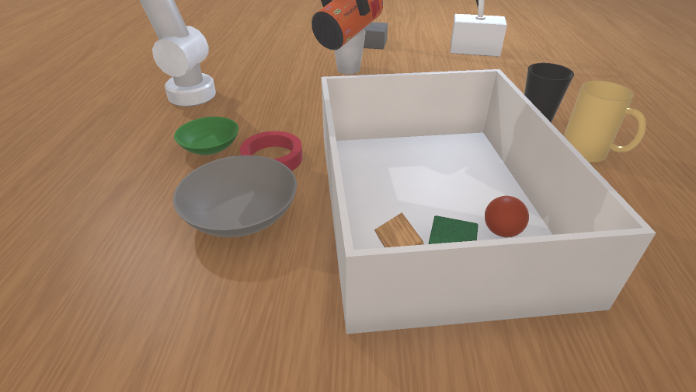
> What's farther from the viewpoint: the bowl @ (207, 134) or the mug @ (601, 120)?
I think the bowl.
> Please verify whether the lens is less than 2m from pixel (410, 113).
Yes.
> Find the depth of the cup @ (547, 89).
It's roughly 0.752m from the lens.
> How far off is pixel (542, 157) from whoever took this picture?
It's 0.596m away.
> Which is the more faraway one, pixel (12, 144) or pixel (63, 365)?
That's pixel (12, 144).
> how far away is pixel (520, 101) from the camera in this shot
That's 0.646m.
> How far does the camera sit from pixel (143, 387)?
Roughly 0.421m from the viewpoint.
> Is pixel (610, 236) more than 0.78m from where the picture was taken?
No.
